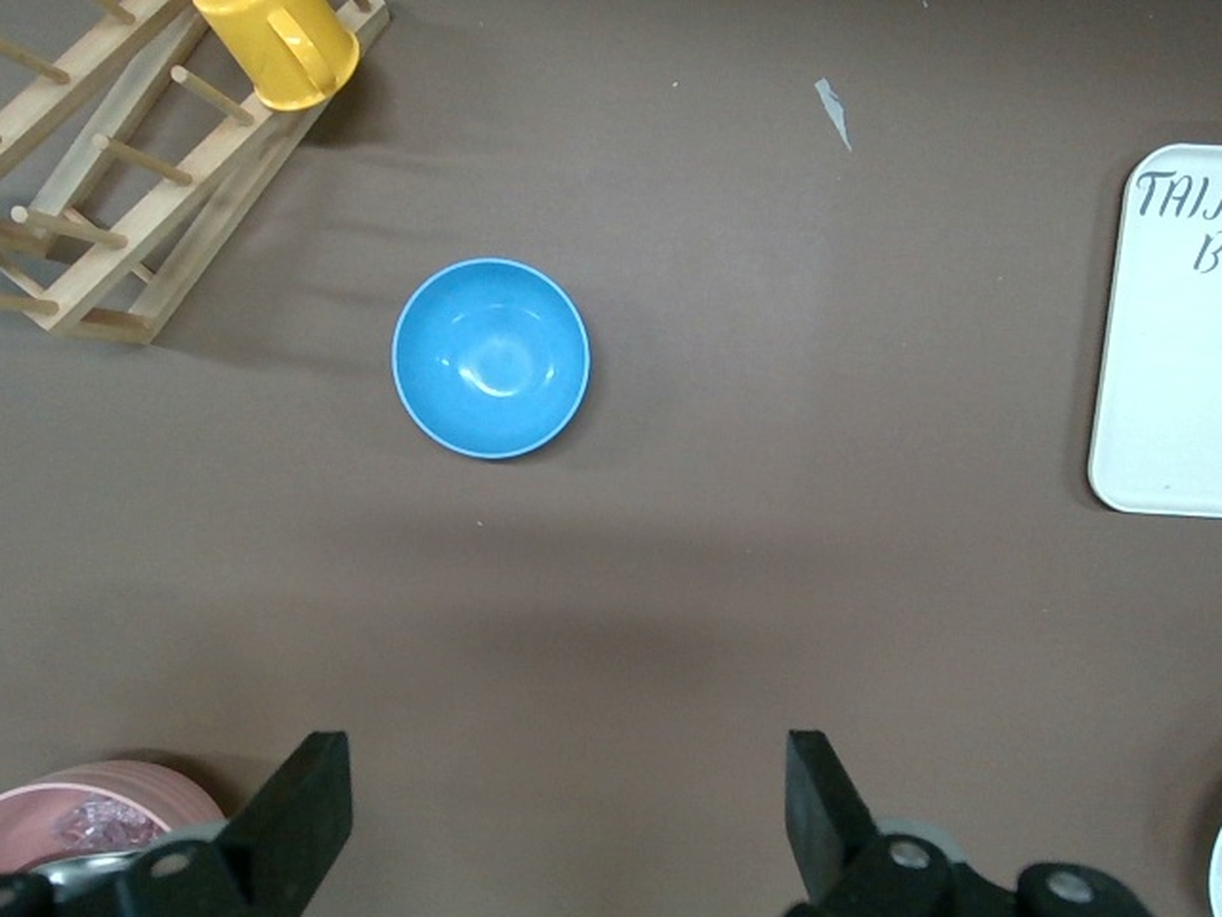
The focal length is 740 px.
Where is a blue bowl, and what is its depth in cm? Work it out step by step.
Position in the image: (489, 352)
Opposite edges: (490, 258), (490, 457)
Apparent span = 457 − 258 = 199 px
Physical span ≈ 13.7 cm
Distance = focal length × physical span ÷ apparent span = 740 × 13.7 ÷ 199 = 50.9 cm
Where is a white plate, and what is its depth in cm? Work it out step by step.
Position in the image: (1156, 449)
Opposite edges: (1156, 151), (1156, 512)
Apparent span = 512 − 151 = 361 px
Physical span ≈ 26.4 cm
Distance = focal length × physical span ÷ apparent span = 740 × 26.4 ÷ 361 = 54.1 cm
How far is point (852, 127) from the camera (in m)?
0.532
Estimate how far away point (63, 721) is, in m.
0.591
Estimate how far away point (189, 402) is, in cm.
56.1
